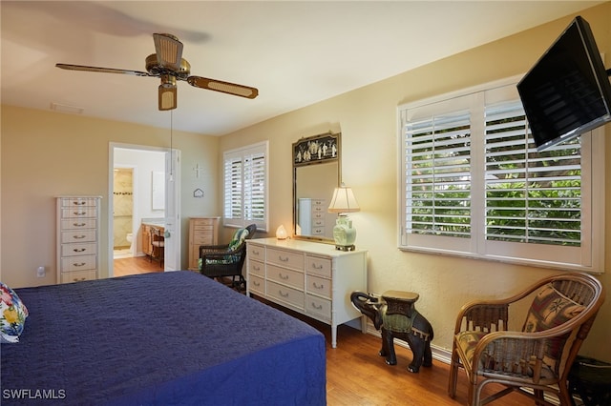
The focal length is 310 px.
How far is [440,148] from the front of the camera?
2.65 m

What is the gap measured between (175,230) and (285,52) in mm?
3717

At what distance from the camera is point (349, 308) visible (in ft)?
9.78

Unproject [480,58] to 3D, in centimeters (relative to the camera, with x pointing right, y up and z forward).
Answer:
(136, 112, 243)

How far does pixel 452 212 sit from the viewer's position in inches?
101

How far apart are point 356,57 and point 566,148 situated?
64.2 inches

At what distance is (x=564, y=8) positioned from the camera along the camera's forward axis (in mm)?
1958

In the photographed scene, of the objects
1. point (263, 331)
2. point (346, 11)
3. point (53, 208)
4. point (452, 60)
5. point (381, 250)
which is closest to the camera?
point (263, 331)

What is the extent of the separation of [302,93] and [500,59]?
1887 mm

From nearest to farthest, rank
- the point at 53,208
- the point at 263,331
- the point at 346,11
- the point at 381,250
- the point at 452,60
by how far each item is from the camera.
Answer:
1. the point at 263,331
2. the point at 346,11
3. the point at 452,60
4. the point at 381,250
5. the point at 53,208

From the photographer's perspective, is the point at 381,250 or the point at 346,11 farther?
the point at 381,250

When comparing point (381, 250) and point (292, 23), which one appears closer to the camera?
point (292, 23)

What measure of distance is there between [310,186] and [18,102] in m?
3.70

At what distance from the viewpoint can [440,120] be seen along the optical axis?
2.64m

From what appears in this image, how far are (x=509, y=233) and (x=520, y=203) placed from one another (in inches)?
9.2

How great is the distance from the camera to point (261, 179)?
4.62 metres

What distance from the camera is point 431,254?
2699 mm

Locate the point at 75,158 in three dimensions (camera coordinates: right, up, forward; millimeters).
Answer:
(-3213, 621, 4375)

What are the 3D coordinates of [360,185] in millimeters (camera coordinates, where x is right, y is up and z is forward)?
(575, 185, 3275)

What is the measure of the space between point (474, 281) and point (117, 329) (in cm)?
243

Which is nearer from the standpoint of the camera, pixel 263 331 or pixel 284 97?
pixel 263 331

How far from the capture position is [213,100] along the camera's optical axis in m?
3.72

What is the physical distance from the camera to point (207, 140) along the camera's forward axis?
561 cm
